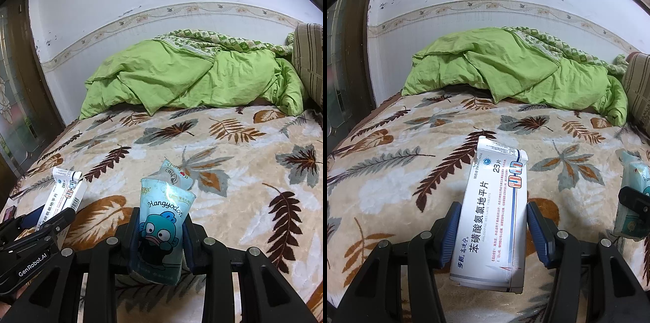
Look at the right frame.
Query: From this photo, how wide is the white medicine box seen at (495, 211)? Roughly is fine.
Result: About 2 inches.
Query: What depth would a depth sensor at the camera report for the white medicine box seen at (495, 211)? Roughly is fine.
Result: Roughly 4 inches.
